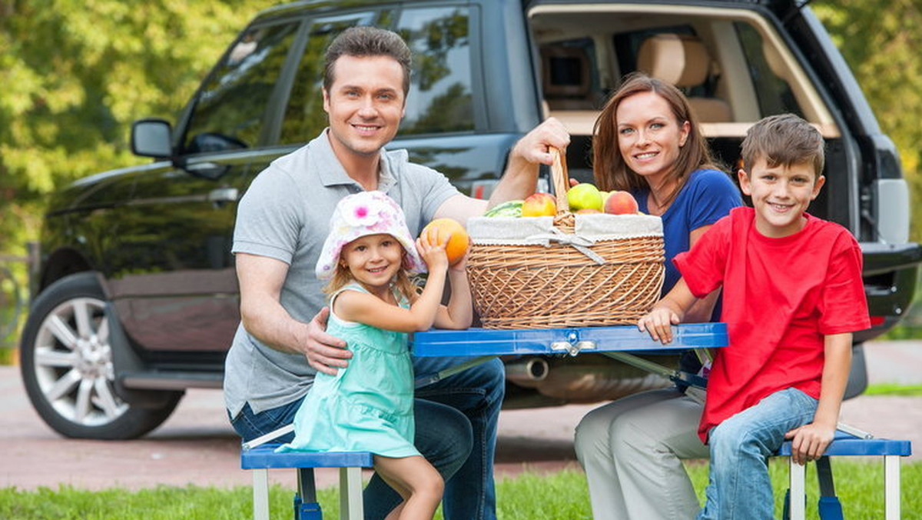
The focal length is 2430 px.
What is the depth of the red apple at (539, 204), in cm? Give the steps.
Endpoints: (522, 205), (556, 205)
Actual span ≈ 7.7 cm
Span in pixels = 556 − 522 = 34 px
Distance from the camera = focal length × actual span / span in pixels = 2430 × 7.7 / 34 = 550.3 cm
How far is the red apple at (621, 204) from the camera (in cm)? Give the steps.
Endpoints: (603, 207), (638, 207)
Actual span ≈ 7.9 cm
Span in pixels = 638 − 603 = 35 px
Distance from the camera = focal length × actual span / span in pixels = 2430 × 7.9 / 35 = 548.5 cm
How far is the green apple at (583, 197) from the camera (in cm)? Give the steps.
Endpoints: (566, 197), (603, 197)
Actual span ≈ 8.3 cm
Span in pixels = 603 − 566 = 37 px
Distance from the camera = focal length × actual span / span in pixels = 2430 × 8.3 / 37 = 545.1 cm
